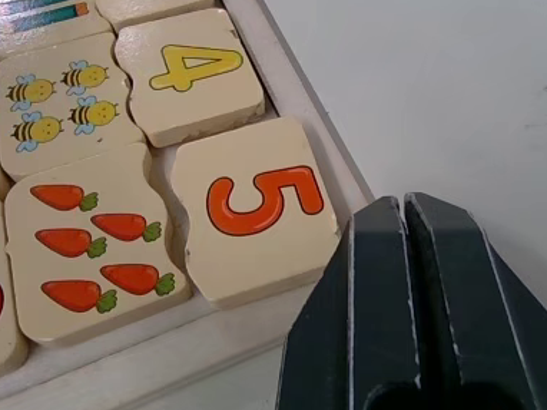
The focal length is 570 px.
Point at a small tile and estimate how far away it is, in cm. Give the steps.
Position in the image: (251, 189)
Opposite edges: (189, 231), (325, 192)
Size in the image = sqrt((325 - 189)**2 + (231 - 192)**2) = 141 px
Physical size ~ 2.7 cm
Depth = focal length * physical size / size in the image = 570 * 2.7 / 141 = 10.9 cm
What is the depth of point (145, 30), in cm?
13.5
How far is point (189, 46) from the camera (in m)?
0.132
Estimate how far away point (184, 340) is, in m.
0.096
